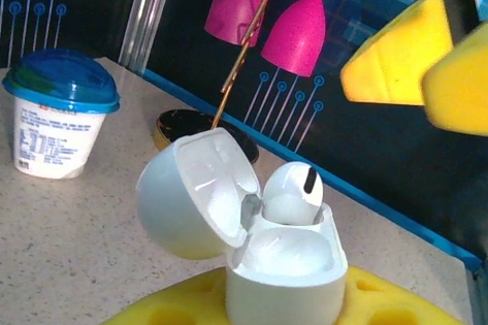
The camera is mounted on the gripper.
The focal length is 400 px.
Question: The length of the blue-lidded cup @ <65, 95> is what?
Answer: roughly 130 millimeters

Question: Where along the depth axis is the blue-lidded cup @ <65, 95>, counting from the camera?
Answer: roughly 357 millimeters

